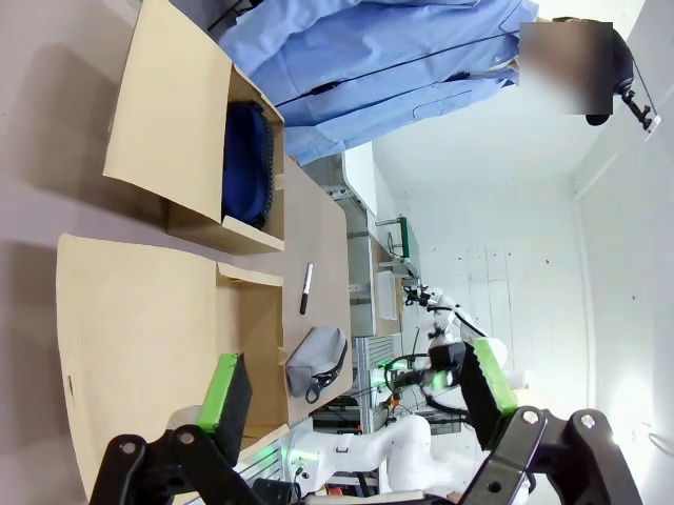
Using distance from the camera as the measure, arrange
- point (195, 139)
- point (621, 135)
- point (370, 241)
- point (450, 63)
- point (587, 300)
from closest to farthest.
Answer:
1. point (195, 139)
2. point (450, 63)
3. point (370, 241)
4. point (621, 135)
5. point (587, 300)

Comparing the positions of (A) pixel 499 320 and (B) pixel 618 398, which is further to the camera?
(A) pixel 499 320

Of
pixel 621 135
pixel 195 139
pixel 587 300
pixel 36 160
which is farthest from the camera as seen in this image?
pixel 587 300

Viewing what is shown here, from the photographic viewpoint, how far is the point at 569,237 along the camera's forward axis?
3.519 metres

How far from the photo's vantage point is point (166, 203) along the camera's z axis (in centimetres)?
45.4

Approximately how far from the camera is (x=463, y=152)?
337.9 cm

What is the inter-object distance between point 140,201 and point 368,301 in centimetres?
178.4

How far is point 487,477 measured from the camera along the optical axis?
74 mm

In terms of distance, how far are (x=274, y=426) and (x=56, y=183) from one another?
0.444m

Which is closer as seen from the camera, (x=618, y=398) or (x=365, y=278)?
(x=365, y=278)

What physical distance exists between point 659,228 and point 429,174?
2.303 m

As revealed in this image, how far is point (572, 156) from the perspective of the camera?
125.93 inches

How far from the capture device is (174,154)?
1.130ft

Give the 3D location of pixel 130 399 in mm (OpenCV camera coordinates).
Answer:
(-171, 117, 269)

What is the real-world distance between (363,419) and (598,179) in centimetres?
310.8

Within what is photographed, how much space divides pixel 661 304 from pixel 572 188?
1.836m

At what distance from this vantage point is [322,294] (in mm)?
1006

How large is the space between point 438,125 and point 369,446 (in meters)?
2.772

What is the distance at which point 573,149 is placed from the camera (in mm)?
3108

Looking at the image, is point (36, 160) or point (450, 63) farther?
point (450, 63)

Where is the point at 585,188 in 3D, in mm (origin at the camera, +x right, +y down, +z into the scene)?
(2585, -722, 3355)

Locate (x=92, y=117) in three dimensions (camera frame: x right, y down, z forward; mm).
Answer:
(-263, -151, 332)

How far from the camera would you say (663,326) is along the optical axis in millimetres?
2047
